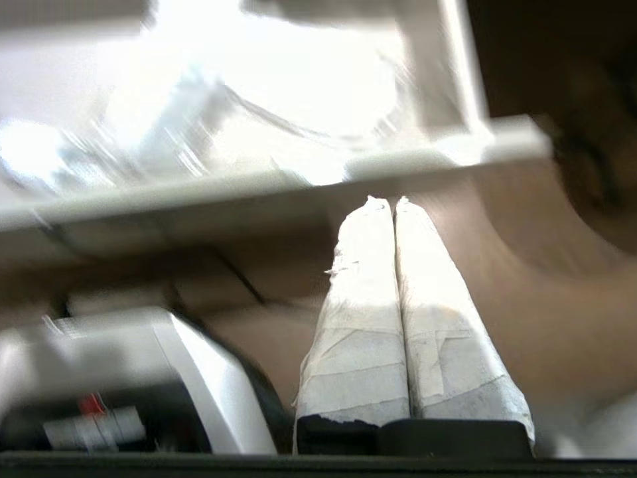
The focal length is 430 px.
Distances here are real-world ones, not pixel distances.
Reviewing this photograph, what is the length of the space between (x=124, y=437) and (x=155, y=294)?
0.329 m

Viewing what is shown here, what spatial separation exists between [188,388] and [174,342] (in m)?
0.072

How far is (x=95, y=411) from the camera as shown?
25.56 inches

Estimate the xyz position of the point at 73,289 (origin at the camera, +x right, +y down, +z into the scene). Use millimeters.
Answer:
(-503, 105, 920)

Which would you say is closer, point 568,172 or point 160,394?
point 160,394

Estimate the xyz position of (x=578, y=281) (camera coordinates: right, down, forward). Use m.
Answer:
(0.609, 0.100, 0.949)

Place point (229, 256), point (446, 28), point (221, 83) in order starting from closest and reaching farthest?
point (446, 28)
point (221, 83)
point (229, 256)

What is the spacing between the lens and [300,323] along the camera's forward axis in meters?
0.916

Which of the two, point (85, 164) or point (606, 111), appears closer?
point (85, 164)

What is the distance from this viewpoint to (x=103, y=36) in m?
0.551

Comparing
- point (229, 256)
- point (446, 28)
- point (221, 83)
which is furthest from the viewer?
point (229, 256)

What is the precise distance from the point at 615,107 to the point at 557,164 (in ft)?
0.722

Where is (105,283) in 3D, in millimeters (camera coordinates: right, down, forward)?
(-438, 93, 921)

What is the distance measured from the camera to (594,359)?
0.917m

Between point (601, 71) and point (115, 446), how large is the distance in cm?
126.7

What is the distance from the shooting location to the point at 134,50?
1.791ft

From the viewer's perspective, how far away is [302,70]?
0.513 meters

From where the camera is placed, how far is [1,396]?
2.135ft

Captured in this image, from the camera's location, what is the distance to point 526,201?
3.116 feet

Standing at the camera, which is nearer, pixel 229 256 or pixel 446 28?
pixel 446 28

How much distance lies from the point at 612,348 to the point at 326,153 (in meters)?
0.845

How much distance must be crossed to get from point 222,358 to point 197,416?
9.0 centimetres

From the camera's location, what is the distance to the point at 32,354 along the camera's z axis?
0.658 meters
